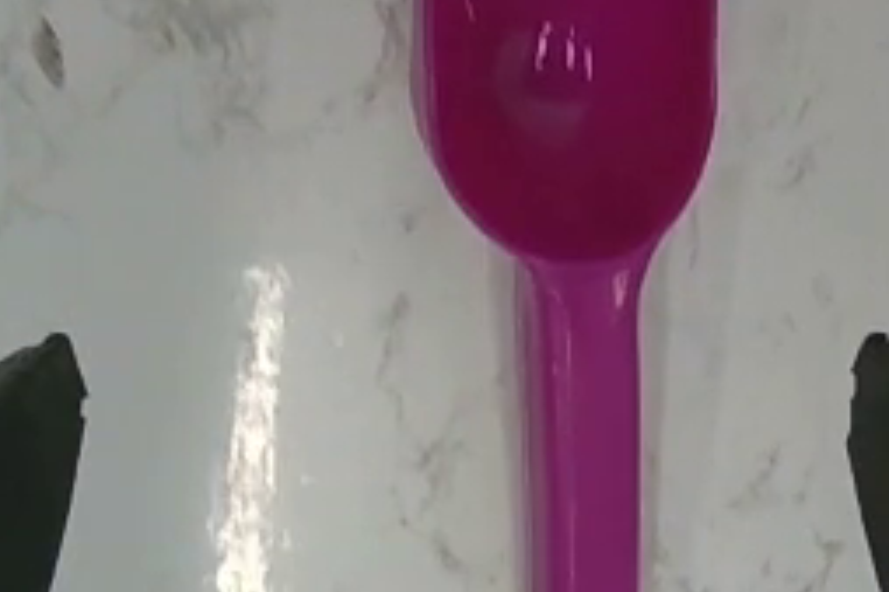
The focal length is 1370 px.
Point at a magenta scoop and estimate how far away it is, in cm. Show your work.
Pixel: (572, 5)
Edges: (432, 155), (708, 155)
Size in the image = 708 - 432 = 276 px
True size ~ 5.6 cm
Distance from the camera = focal length * true size / size in the image = 1370 * 5.6 / 276 = 27.8 cm
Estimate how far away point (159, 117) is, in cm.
28.6
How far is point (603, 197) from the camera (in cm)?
26.8
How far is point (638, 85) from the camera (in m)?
0.270
